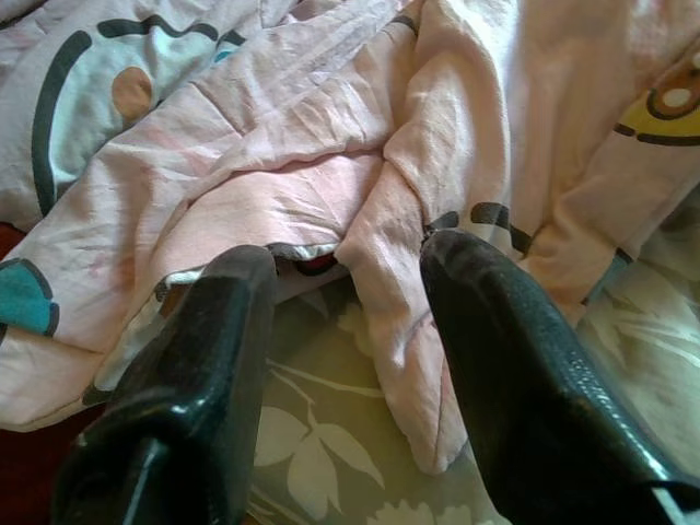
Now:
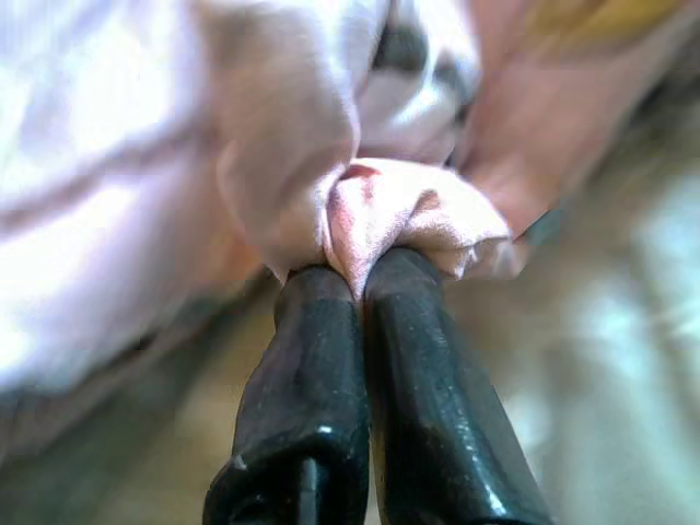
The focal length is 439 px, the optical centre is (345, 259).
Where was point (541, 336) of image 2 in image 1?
[602, 344]
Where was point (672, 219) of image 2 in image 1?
out of view
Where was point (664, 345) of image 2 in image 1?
out of view
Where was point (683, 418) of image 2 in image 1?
out of view
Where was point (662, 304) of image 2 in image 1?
out of view
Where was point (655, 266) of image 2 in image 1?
out of view
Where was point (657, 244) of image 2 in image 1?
out of view
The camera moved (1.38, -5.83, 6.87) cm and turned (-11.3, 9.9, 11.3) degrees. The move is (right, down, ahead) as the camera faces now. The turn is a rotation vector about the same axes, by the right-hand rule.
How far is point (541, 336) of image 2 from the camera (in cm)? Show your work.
Same point in image 1: (602, 344)
Lens distortion: small
With the camera's turn undone = (602, 344) rotated by (11.3, -9.9, -11.3) degrees = (510, 213)
Parallax in y = 213 - 336 = -123 px
Pixels from centre = 213 - 259 = -46 px
Depth = (focal length × move down - pixels from centre × move ahead) / parallax = (439 × (-5.83) - (-46) × 6.87) / (-123) = (-2559.37 - (-316.02)) / (-123) = -2243.35 / (-123) = 18.2 cm
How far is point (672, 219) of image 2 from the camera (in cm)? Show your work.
Same point in image 1: out of view, so can't triangulate
Depth by eye ≈ 20.1 cm
